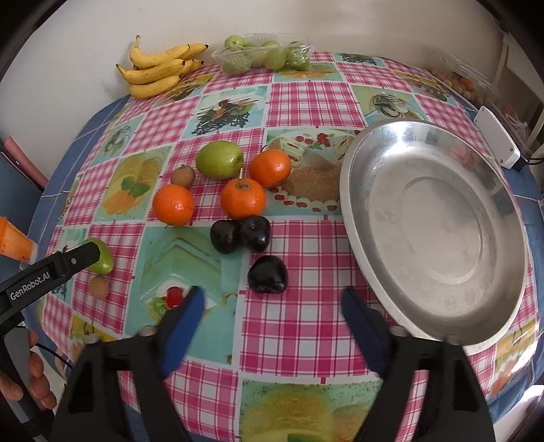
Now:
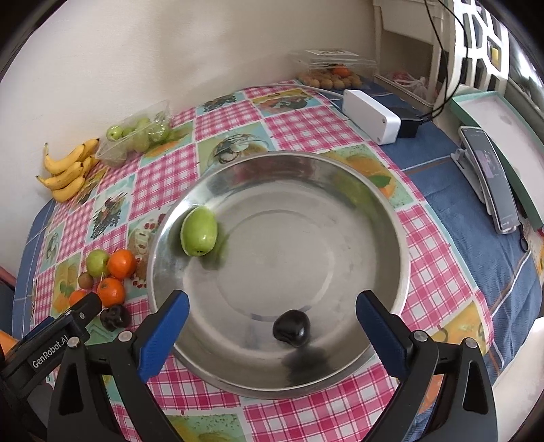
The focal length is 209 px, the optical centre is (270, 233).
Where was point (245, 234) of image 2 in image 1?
[424, 190]
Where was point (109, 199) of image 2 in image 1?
[226, 100]
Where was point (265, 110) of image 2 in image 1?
[412, 86]
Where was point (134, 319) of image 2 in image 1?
[272, 243]
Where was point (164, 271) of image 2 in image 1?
[356, 192]
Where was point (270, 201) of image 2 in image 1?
[440, 171]
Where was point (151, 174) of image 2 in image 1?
[294, 92]
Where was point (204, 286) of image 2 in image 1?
[387, 226]
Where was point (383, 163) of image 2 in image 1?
[503, 182]
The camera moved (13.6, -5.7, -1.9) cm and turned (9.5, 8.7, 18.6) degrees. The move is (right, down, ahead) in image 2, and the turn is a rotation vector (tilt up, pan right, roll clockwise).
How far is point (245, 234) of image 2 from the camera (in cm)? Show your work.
Same point in image 1: (424, 190)
Lens distortion: too large to triangulate
Estimated depth ≈ 21.3 cm
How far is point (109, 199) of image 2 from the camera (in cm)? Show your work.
Same point in image 1: (226, 100)
Lens distortion: too large to triangulate
Estimated depth ≈ 29.8 cm
